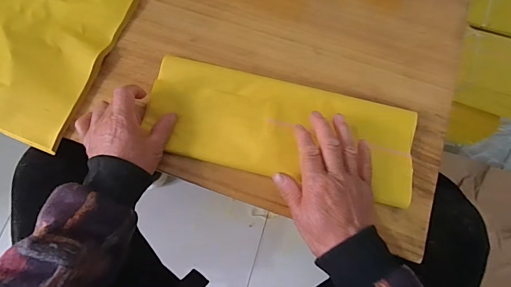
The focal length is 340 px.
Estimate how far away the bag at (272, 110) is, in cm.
40.4
